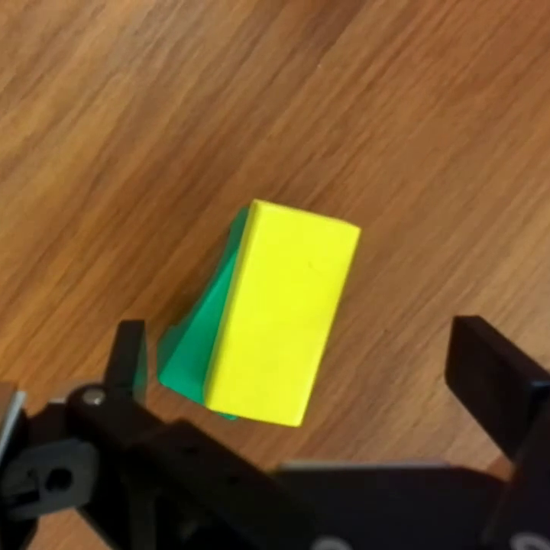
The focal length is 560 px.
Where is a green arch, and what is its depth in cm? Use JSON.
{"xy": [198, 348], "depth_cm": 17.5}
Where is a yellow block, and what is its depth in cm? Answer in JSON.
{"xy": [282, 312], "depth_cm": 16.0}
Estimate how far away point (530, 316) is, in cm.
21.1
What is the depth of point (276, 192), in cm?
19.3
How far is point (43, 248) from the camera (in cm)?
19.3
